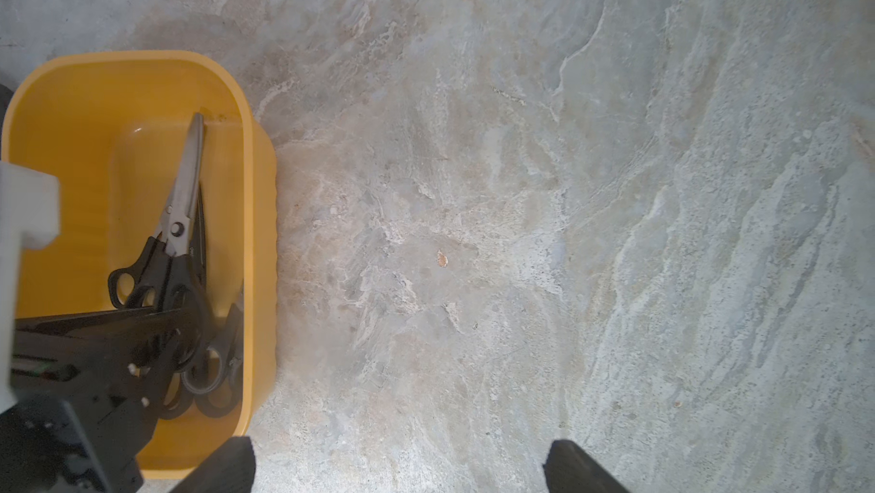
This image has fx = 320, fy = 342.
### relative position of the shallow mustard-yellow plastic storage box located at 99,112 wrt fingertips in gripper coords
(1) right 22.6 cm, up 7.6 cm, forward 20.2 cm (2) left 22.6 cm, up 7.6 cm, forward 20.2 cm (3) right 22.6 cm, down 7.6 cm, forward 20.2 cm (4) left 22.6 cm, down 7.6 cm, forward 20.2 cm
2

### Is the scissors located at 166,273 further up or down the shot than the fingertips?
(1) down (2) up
2

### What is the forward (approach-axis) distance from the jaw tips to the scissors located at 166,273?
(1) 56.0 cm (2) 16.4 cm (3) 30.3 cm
2

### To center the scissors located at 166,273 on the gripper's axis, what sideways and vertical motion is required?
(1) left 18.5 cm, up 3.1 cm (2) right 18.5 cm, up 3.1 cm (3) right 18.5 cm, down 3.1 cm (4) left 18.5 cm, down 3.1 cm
4

